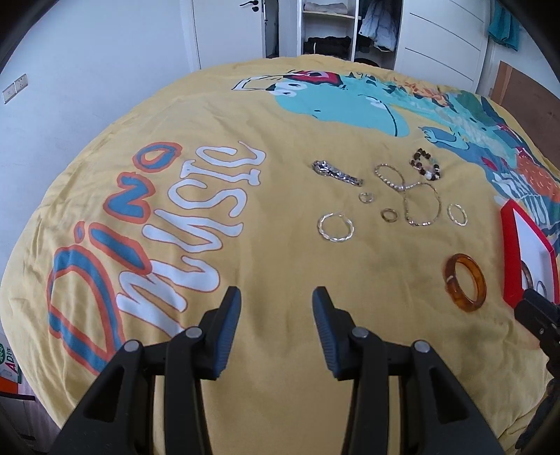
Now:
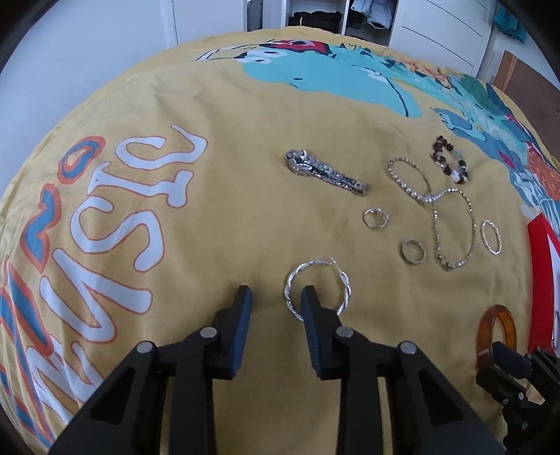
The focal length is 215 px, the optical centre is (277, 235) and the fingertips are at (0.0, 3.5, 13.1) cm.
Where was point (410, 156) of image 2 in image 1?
[391, 163]
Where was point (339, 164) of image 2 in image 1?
[345, 168]
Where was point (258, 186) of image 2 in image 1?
[299, 179]
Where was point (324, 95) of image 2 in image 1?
[336, 123]
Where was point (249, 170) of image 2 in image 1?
[293, 171]
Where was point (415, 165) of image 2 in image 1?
[394, 168]
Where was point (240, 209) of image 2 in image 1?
[291, 189]
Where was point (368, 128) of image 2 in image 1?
[364, 146]
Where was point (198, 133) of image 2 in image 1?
[257, 147]
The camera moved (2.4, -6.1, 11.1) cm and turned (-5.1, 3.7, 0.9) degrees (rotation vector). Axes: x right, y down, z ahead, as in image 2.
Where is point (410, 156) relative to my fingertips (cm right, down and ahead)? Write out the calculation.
Match in image 1: (391, 163)
Lens distortion: large, but it mostly cancels out here
With the camera's turn undone = (391, 163) rotated by (5.1, -3.7, -0.9) degrees = (376, 142)
Disparity in x = 376 − 410 = -34 px
Pixels from centre = 376 − 277 = 99 px
Depth = (focal length × move right − pixels from centre × move ahead) ÷ disparity = (215 × 2.4 − 99 × 11.1) ÷ (-34) = (516 − 1098.9) ÷ (-34) = -582.9 ÷ (-34) = 17.1 cm
Right of the camera ≈ 13.0 cm
Down from the camera ≈ -7.9 cm
Offset = (right, down, depth) − fingertips = (13.0, -7.9, 17.1) − (0.0, 3.5, 13.1) = (13.0, -11.4, 4.0) cm
Between the fingers? no
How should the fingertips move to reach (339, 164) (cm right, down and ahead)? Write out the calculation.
Match in image 1: (345, 168)
Lens distortion: too large to triangulate
Depth ≈ 16.9 cm
Right of the camera ≈ 5.3 cm
Down from the camera ≈ -6.0 cm
Offset = (right, down, depth) − fingertips = (5.3, -6.0, 16.9) − (0.0, 3.5, 13.1) = (5.3, -9.5, 3.8) cm
Between the fingers? no
